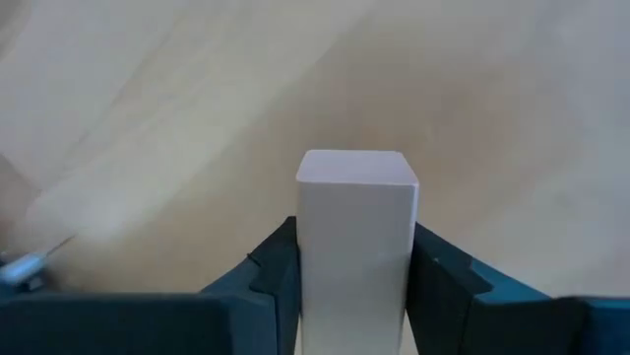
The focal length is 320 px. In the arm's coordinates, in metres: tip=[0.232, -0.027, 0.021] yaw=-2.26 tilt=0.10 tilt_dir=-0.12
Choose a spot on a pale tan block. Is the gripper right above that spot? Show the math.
Pale tan block: pixel (356, 237)
Spot straight below the gripper: (347, 236)
Offset right in the image ≈ 0.001 m
Offset up in the image ≈ 0.013 m
Image right, in the arm's axes = (cos(yaw), sin(yaw)) = (cos(-2.26), sin(-2.26)) = (-0.636, -0.772)
Image up, in the arm's axes = (-sin(yaw), cos(yaw)) = (0.772, -0.636)
Move = offset right × image right + offset up × image up = 0.001 × (-0.636, -0.772) + 0.013 × (0.772, -0.636) = (0.009, -0.009) m
New position = tip + move = (0.232, -0.027) + (0.009, -0.009) = (0.241, -0.036) m
Distance to move = √(0.009² + (-0.009)²) = 0.013 m
Lined up (within 0.02 m)? 0.013 < 0.02, so yes
